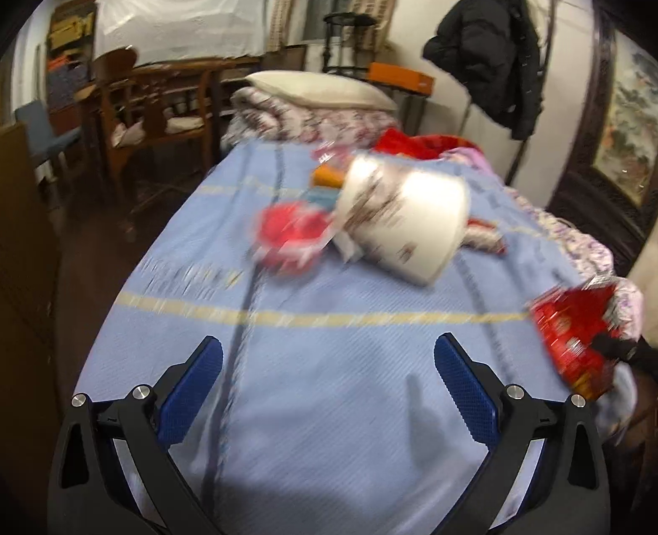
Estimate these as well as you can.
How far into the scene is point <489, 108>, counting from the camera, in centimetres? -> Its depth is about 72.4 centimetres.
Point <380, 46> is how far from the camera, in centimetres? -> Depth: 130.9 centimetres.
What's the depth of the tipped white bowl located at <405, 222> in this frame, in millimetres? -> That's 154 millimetres.
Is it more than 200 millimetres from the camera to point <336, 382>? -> Nope.
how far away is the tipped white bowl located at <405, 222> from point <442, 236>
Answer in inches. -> ~1.0 inches
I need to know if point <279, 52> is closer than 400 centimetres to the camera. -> Yep.
